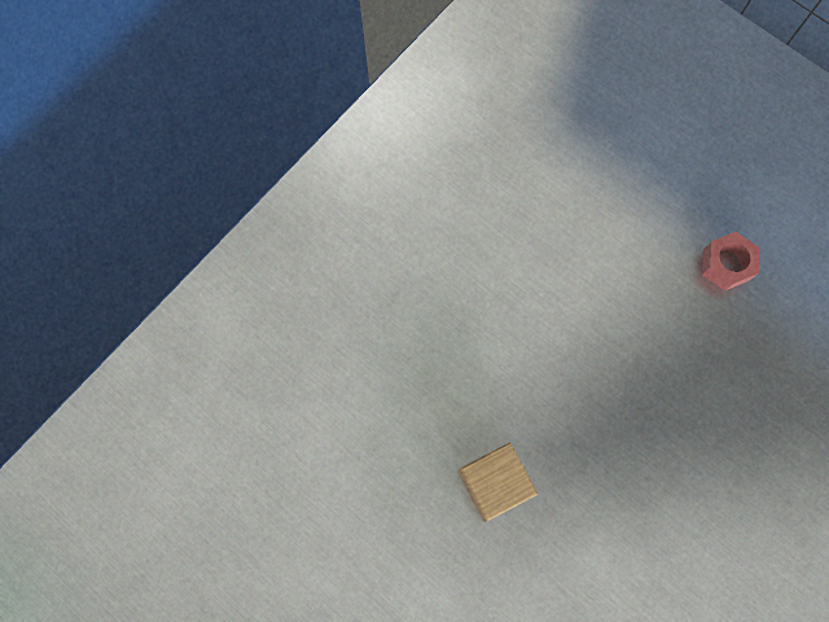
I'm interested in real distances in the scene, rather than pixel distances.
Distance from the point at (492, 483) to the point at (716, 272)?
About 20.9 centimetres
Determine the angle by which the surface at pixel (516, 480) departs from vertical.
About 90 degrees
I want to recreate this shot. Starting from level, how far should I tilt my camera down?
About 75 degrees
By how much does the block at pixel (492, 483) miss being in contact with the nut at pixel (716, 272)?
About 18.2 centimetres
